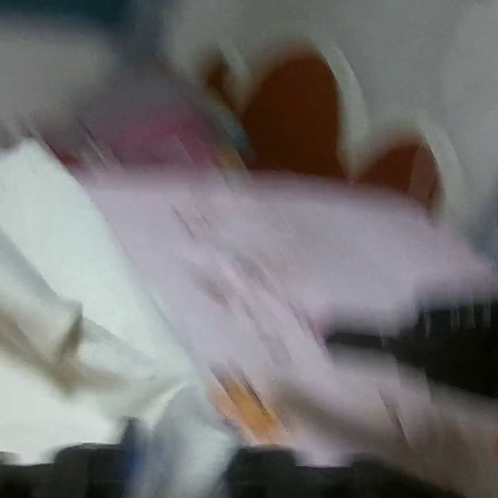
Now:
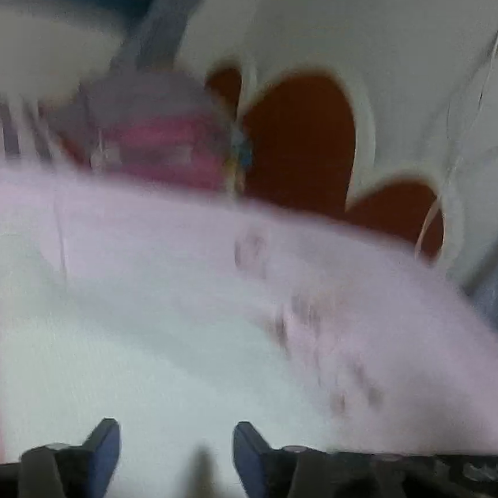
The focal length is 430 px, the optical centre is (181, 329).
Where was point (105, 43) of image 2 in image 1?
[92, 59]
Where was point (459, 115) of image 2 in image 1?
[437, 64]
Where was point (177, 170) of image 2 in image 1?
[174, 166]
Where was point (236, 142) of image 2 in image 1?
[231, 133]
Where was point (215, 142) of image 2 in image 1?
[209, 134]
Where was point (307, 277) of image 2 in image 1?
[262, 234]
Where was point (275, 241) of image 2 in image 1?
[231, 207]
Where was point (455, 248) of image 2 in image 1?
[454, 197]
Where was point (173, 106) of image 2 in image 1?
[163, 106]
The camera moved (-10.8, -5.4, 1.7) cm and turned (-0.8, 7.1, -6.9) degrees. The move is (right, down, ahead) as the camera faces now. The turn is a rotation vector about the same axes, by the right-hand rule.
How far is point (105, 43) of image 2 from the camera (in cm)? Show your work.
Same point in image 1: (92, 59)
Lens distortion: too large to triangulate
Depth by eye ≈ 153.9 cm
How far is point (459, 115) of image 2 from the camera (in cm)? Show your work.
Same point in image 1: (437, 64)
Lens distortion: too large to triangulate
Depth by eye ≈ 92.3 cm
